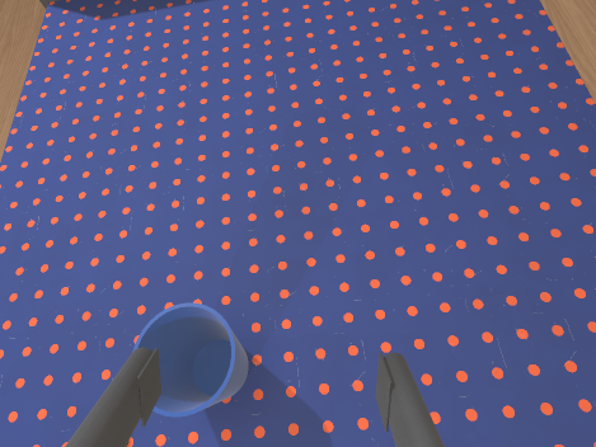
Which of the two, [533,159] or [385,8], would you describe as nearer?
[533,159]

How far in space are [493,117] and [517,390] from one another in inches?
11.13

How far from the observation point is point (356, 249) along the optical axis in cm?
39.9

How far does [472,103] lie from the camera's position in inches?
17.92

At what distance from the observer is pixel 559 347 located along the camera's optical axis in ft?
1.11

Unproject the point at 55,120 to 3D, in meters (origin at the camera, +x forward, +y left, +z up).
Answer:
(0.528, 0.327, 0.140)

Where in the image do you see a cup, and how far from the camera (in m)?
(193, 358), 0.367 m

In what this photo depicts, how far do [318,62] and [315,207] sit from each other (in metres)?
0.21

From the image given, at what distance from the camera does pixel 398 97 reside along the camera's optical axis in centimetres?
47.2

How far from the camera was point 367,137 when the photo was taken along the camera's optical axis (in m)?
0.45

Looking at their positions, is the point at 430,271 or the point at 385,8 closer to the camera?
the point at 430,271

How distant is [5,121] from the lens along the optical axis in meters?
1.84

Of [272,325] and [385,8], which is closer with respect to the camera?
[272,325]

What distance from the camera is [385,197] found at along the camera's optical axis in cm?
41.9

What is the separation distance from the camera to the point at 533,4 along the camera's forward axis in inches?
19.98

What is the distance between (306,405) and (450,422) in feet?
0.39

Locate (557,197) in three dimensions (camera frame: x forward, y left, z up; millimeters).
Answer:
(395, -257, 26)

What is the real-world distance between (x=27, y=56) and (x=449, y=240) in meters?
2.42
